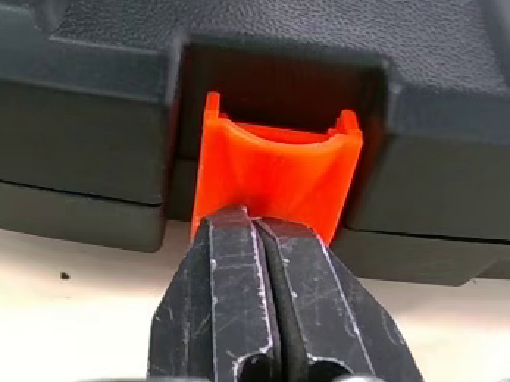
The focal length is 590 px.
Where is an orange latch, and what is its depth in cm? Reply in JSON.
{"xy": [291, 175], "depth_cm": 9.7}
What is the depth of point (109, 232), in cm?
13.0
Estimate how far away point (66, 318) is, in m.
0.127
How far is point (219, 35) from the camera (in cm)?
9.5
